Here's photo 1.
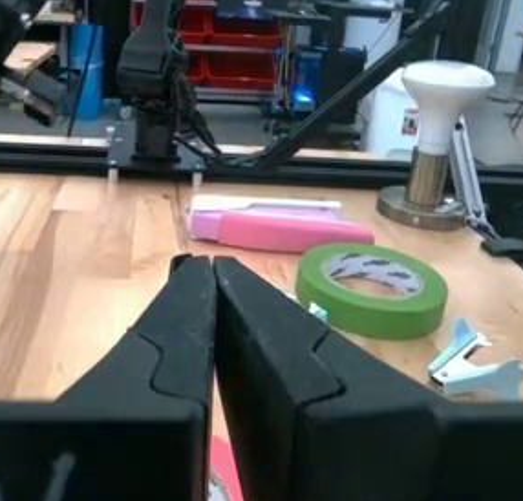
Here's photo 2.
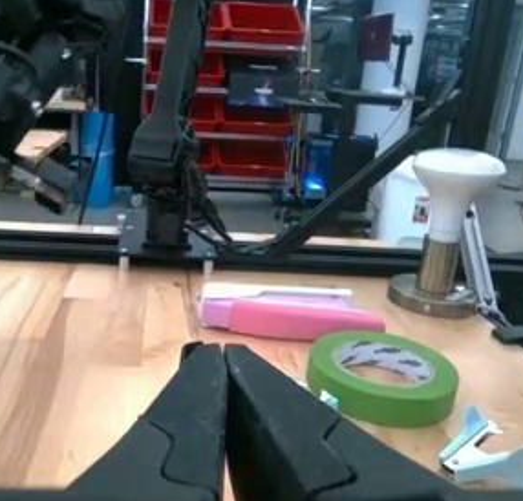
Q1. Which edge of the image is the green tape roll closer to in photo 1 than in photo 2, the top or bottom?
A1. top

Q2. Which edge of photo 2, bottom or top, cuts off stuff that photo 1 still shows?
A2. bottom

